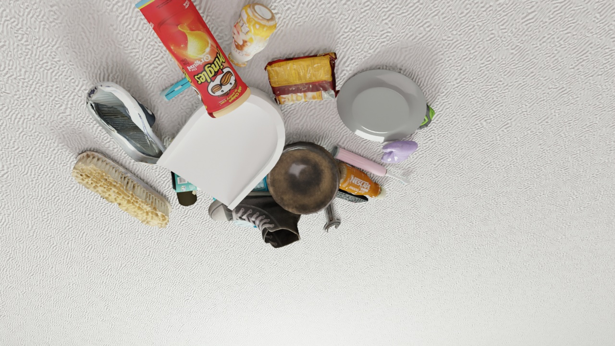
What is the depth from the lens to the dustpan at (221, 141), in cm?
89.6
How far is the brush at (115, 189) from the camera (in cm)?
106.1
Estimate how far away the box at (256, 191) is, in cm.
110.5
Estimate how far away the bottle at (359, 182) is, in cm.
105.6
